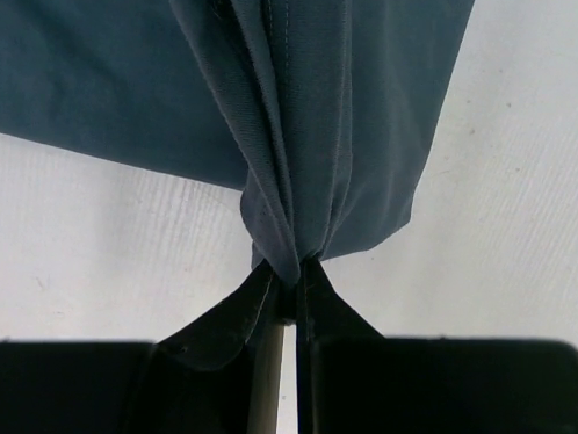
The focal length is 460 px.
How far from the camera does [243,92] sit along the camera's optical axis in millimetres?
121

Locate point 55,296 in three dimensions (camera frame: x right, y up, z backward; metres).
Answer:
(-0.135, -0.046, -0.267)

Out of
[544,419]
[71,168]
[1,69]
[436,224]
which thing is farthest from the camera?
[436,224]

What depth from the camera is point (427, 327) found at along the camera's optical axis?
29.6 centimetres

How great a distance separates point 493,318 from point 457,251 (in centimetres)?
6.0

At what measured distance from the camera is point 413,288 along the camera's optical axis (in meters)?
0.285

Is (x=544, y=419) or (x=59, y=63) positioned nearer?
(x=544, y=419)

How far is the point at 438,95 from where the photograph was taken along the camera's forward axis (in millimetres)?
239

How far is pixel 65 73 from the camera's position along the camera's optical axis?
0.715 ft

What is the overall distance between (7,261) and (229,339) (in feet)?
0.753

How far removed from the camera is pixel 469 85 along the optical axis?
0.802ft

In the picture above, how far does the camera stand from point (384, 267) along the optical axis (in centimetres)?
27.9

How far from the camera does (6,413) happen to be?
0.104 feet

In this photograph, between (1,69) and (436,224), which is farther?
(436,224)

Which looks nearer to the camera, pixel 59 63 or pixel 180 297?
pixel 59 63

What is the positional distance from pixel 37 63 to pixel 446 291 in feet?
0.855

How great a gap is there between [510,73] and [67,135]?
0.775 feet

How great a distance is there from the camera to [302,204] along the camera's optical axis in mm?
131

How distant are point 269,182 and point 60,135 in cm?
15.1

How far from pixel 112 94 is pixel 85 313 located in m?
0.131

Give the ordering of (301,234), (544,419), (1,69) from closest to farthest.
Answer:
(544,419), (301,234), (1,69)

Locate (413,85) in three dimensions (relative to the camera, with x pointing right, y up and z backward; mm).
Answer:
(63, 66, -225)

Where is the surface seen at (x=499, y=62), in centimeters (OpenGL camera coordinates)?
(11.6, 8.5, -24.2)
